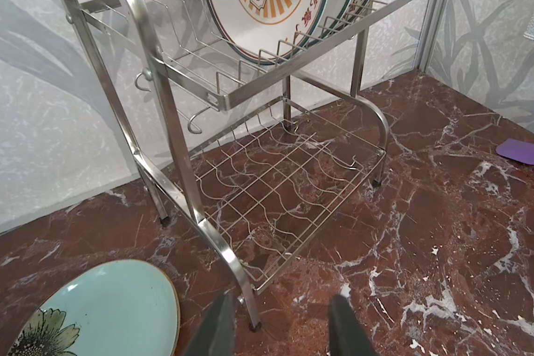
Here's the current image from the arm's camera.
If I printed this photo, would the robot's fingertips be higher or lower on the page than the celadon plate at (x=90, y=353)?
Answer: higher
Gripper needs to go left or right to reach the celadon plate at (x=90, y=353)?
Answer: left
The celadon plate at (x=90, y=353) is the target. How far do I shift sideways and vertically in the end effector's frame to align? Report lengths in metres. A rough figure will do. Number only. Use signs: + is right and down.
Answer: (-0.24, 0.31)
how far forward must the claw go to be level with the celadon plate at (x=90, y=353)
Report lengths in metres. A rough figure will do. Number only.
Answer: 0.17
